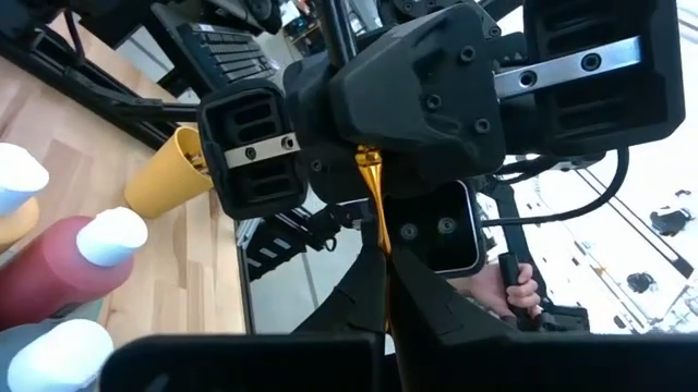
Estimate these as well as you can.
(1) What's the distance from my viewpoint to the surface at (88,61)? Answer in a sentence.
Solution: Measured from the camera, the surface at (88,61) is 47.2 cm away.
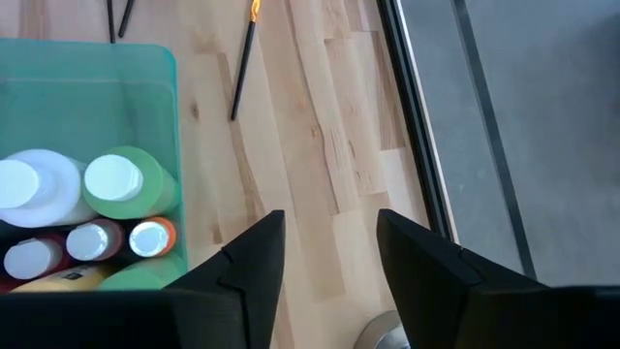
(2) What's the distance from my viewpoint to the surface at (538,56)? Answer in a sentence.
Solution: Measured from the camera, the surface at (538,56) is 179.7 cm away.
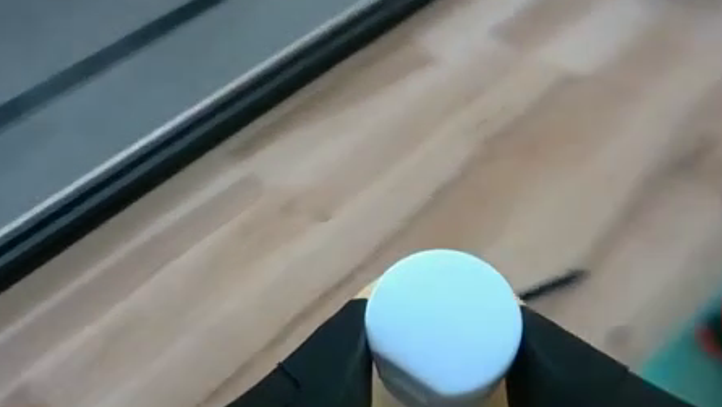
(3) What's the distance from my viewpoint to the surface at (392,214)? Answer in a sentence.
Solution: Measured from the camera, the surface at (392,214) is 34.7 cm away.
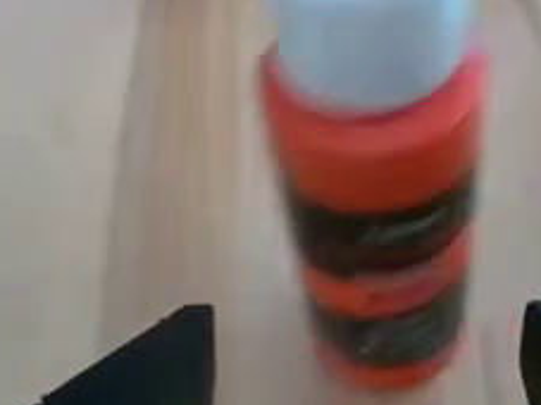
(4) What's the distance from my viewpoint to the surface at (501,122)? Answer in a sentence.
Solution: Measured from the camera, the surface at (501,122) is 20.2 cm away.
